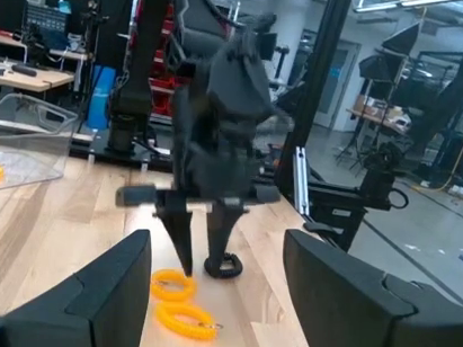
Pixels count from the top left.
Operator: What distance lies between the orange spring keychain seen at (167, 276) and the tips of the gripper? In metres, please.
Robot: 0.325
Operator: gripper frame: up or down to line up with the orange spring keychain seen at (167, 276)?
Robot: down
